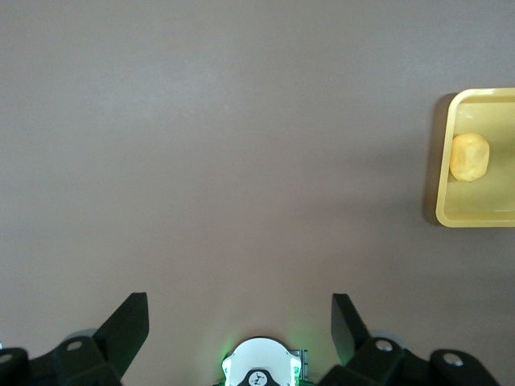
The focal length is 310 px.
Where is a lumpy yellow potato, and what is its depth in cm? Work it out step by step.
Position in the image: (471, 148)
Opposite edges: (469, 133), (469, 181)
Span in pixels = 181 - 133 = 48 px
Real span ≈ 8.9 cm
Distance from the camera = focal length * real span / span in pixels = 310 * 8.9 / 48 = 57.5 cm
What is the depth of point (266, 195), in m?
0.641
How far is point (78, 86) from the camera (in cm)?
61.1
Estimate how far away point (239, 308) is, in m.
0.706
